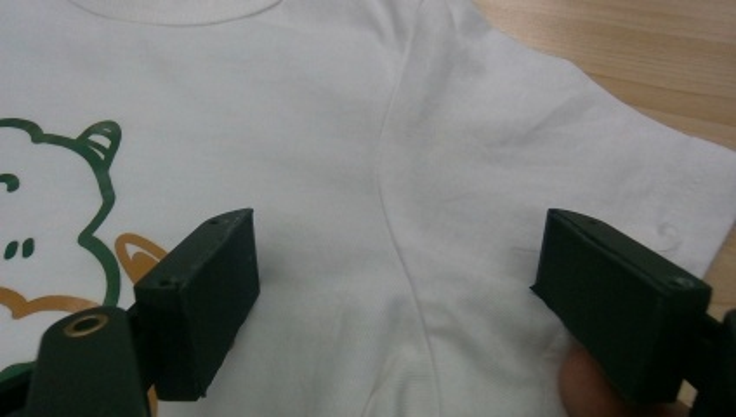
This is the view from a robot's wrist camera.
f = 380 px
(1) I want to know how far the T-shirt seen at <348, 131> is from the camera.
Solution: It's about 128 millimetres away.
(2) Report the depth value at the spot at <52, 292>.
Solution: I'd say 102 millimetres.
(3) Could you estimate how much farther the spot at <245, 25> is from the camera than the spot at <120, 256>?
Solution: It's 51 millimetres deeper.
